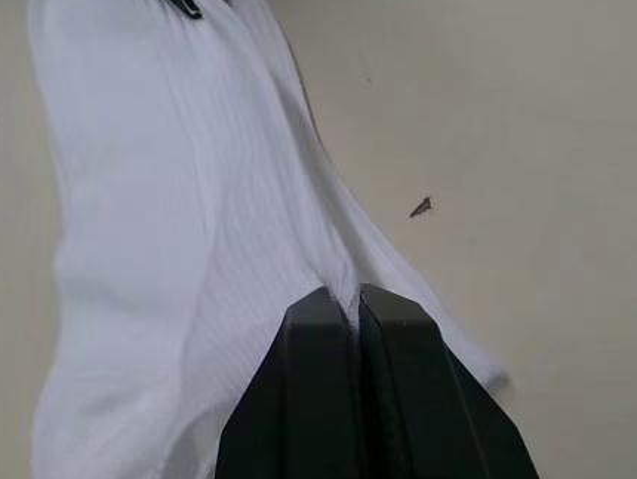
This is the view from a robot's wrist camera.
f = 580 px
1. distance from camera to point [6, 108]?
7.7 in.
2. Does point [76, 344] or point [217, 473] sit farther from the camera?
Point [76, 344].
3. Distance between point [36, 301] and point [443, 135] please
4.6 in.
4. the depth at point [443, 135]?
5.9 in.
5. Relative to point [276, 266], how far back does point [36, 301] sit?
1.2 in.
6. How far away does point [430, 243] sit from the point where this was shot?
5.3 in.
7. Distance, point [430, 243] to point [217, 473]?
3.4 in.
